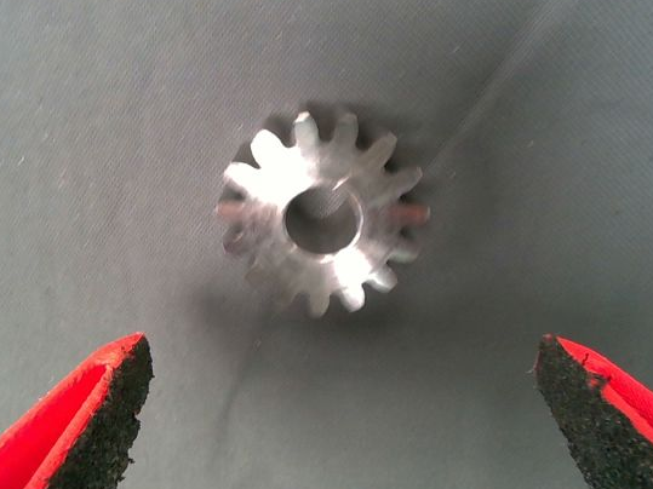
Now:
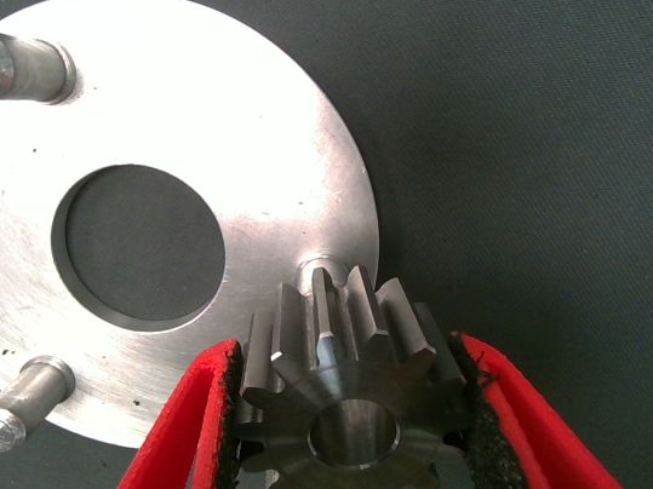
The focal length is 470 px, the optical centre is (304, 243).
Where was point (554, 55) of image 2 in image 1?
out of view
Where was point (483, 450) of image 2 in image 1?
on the gripper
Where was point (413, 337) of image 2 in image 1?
on the gripper
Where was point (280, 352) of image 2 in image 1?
moved
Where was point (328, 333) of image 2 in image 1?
moved
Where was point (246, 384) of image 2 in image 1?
on the gripper
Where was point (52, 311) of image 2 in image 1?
out of view
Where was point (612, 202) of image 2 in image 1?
out of view
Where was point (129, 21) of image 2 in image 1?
out of view
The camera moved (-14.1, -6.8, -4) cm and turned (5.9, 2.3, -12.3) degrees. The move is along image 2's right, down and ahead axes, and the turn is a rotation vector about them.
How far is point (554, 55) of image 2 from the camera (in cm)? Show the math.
Match in image 1: out of view, so can't triangulate
Estimated depth ≈ 12.1 cm
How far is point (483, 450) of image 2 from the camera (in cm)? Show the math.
Match in image 1: it moves with the camera, so can't triangulate
Estimated depth ≈ 7.5 cm
